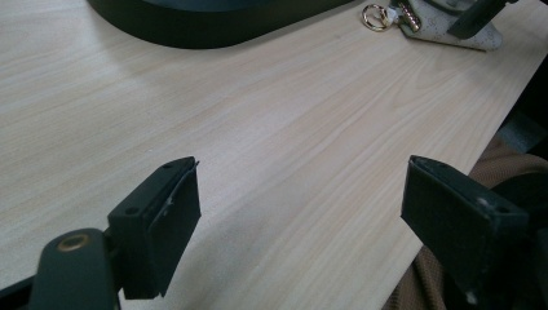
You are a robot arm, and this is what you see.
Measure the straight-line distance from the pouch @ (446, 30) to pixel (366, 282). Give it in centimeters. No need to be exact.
Straight line: 25 cm.
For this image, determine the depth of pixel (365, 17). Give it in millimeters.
The depth is 268 mm.
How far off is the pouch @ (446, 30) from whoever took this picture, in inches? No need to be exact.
That's 10 in.
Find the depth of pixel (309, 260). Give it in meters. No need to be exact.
Its depth is about 0.14 m.
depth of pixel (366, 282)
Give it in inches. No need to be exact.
Around 6 in.
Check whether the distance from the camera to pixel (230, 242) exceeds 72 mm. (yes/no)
yes
